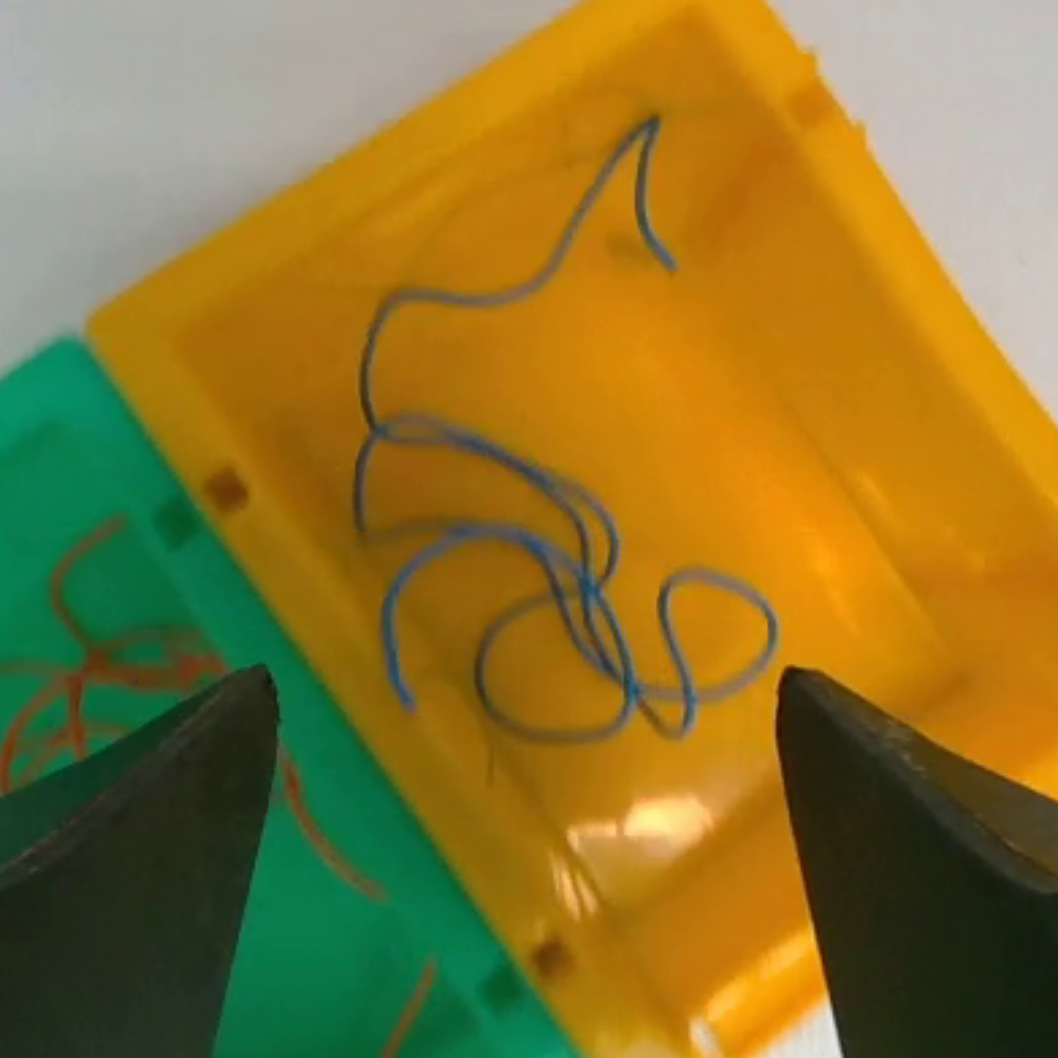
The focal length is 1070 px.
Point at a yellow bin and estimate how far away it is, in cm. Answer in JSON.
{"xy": [790, 416], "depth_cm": 23.9}
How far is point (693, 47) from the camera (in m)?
0.175
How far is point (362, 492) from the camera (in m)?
0.240
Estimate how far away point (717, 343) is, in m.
0.240
